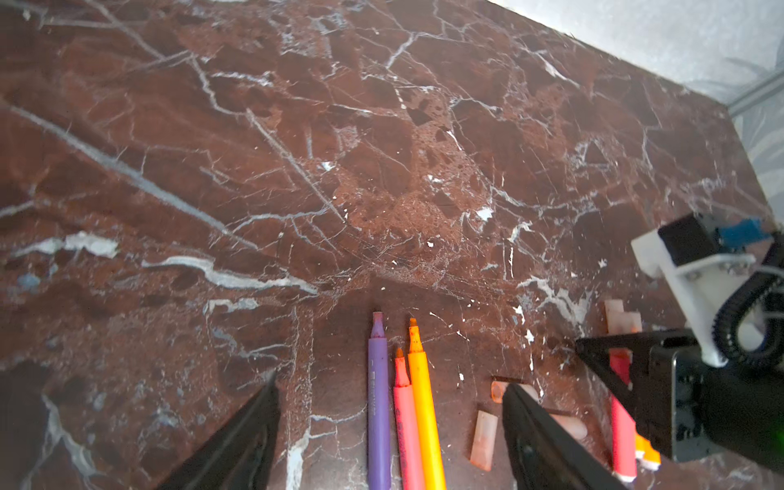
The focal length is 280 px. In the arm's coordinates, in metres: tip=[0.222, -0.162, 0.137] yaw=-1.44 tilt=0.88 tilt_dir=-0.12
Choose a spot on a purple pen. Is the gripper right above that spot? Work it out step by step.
Purple pen: pixel (379, 458)
Where the gripper would land: (339, 379)
Offset right in the picture ~ 0.029 m
Offset up in the picture ~ -0.047 m
Picture right, in the arm's axes = (cos(yaw), sin(yaw)) = (cos(-1.44), sin(-1.44)) = (0.130, -0.991)
Picture up, in the arm's axes = (-sin(yaw), cos(yaw)) = (0.991, 0.130)
Move = offset right * picture right + offset up * picture up = 0.029 * (0.130, -0.991) + (-0.047) * (0.991, 0.130) = (-0.043, -0.035) m
New position = tip + move = (0.222, -0.162) + (-0.043, -0.035) = (0.179, -0.197) m
Distance to move = sqrt((-0.043)**2 + (-0.035)**2) = 0.055 m
Lined up (within 0.02 m)? 0.055 >= 0.02, so no
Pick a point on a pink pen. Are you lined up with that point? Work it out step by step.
Pink pen: pixel (412, 473)
Where the gripper would land: (339, 379)
Offset right in the picture ~ 0.052 m
Offset up in the picture ~ -0.057 m
Picture right, in the arm's axes = (cos(yaw), sin(yaw)) = (cos(-1.44), sin(-1.44)) = (0.130, -0.991)
Picture up, in the arm's axes = (-sin(yaw), cos(yaw)) = (0.991, 0.130)
Move = offset right * picture right + offset up * picture up = 0.052 * (0.130, -0.991) + (-0.057) * (0.991, 0.130) = (-0.050, -0.059) m
New position = tip + move = (0.222, -0.162) + (-0.050, -0.059) = (0.172, -0.221) m
Distance to move = sqrt((-0.050)**2 + (-0.059)**2) = 0.077 m
Lined up (within 0.02 m)? 0.077 >= 0.02, so no
